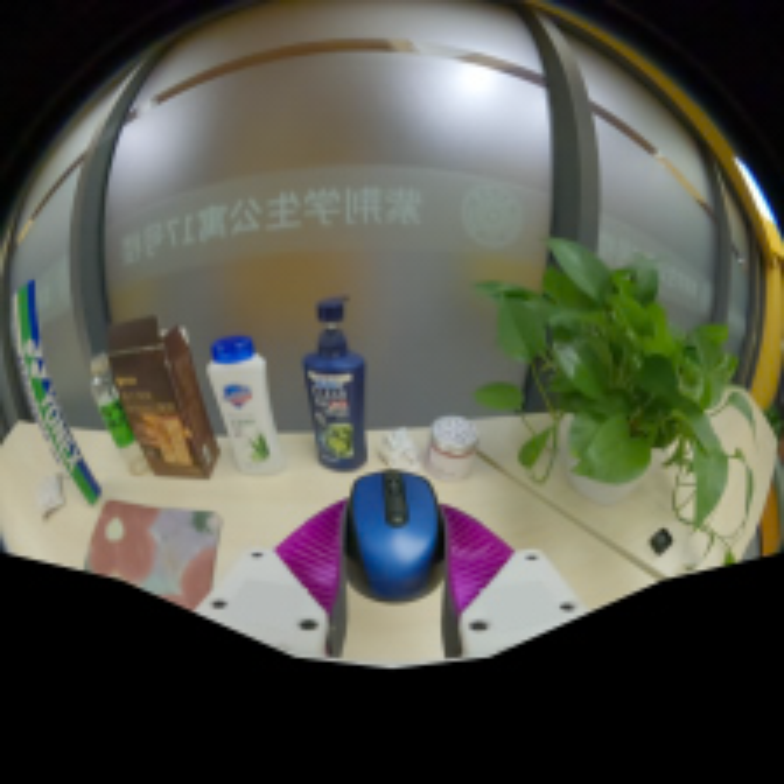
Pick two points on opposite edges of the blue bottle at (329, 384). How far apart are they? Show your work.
Real size ≈ 7.1 cm
Endpoints: (306, 386), (362, 383)
Size in the image = √((362 − 306)² + (386 − 383)²) = 56 px
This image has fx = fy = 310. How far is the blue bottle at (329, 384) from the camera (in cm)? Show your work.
Distance from the camera = focal length × real size ÷ size in the image = 310 × 7.1 ÷ 56 = 39.3 cm
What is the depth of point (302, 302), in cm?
50.3
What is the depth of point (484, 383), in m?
0.629
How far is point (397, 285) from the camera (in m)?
0.508
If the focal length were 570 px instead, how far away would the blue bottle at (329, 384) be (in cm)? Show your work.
Distance from the camera = focal length × real size ÷ size in the image = 570 × 7.1 ÷ 56 = 72.3 cm
